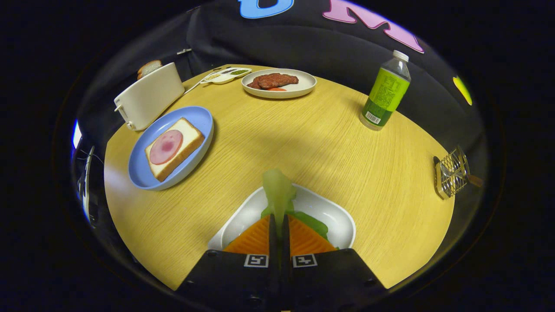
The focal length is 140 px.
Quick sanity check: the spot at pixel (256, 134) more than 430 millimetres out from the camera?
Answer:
No.
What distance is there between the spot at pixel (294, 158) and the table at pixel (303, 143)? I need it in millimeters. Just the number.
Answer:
37
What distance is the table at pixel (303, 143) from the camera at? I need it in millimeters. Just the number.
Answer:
228
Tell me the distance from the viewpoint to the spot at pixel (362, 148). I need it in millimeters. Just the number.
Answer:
223
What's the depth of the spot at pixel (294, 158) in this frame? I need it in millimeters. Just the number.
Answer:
211
